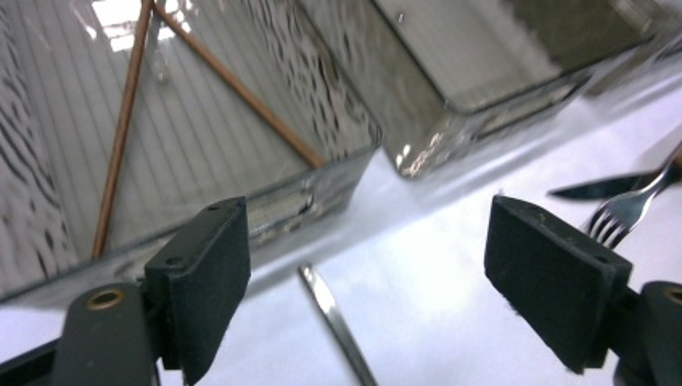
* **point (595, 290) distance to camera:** 0.066 meters
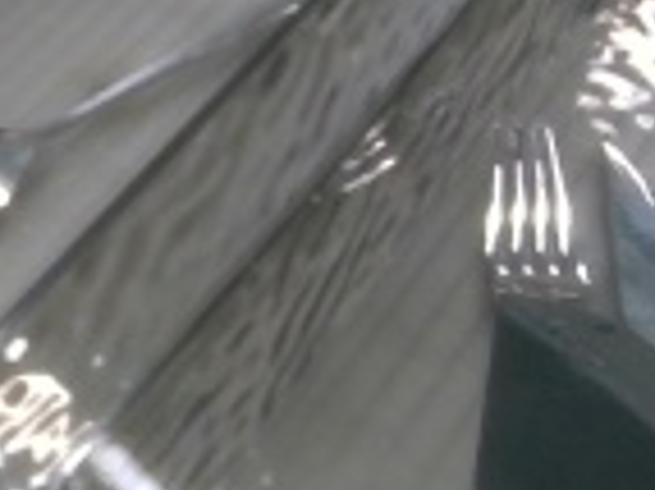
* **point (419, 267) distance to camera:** 0.279 meters
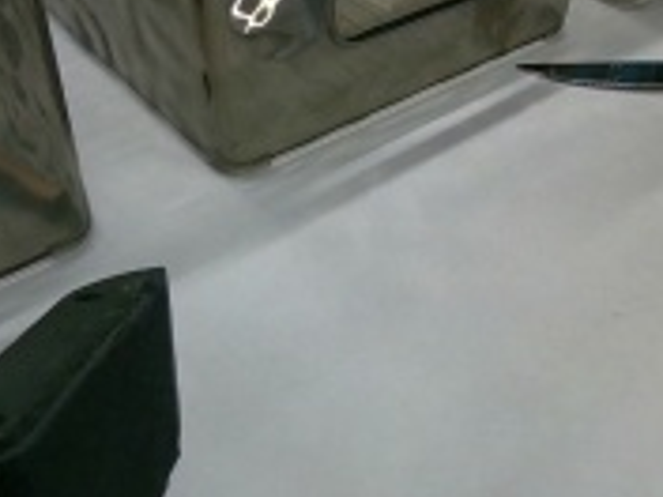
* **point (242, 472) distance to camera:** 0.169 meters
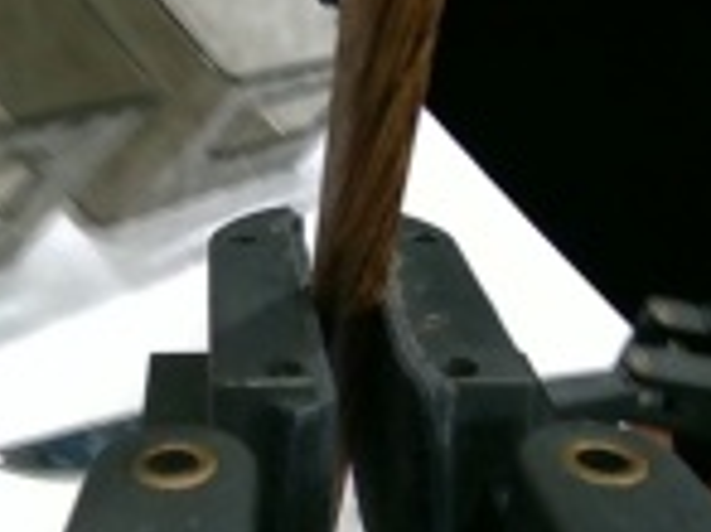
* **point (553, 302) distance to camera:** 0.557 meters
